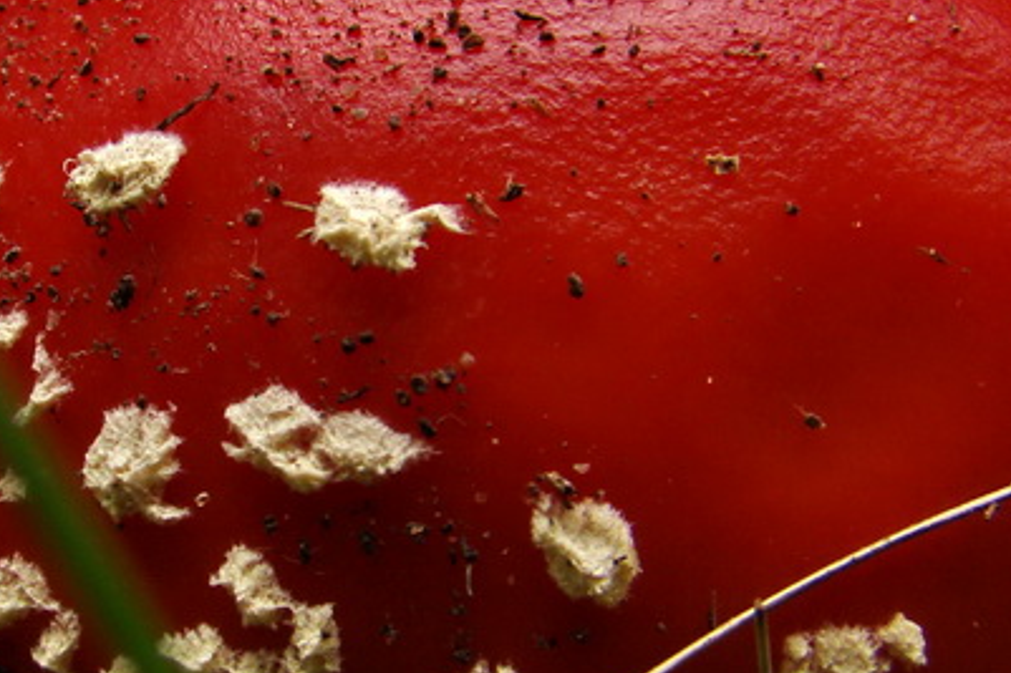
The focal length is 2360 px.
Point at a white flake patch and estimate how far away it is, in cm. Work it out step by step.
Pixel: (316, 442)
Edges: (230, 427), (424, 454)
Apparent size = √((424 − 230)² + (454 − 427)²) = 196 px
Actual size ≈ 1.2 cm
Distance = focal length × actual size / apparent size = 2360 × 1.2 / 196 = 14.4 cm
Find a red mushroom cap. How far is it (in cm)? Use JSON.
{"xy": [538, 331], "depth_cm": 14.2}
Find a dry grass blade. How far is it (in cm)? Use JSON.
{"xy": [727, 631], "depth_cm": 13.7}
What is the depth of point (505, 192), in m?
0.144
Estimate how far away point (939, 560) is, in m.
0.142
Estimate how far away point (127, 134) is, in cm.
15.2
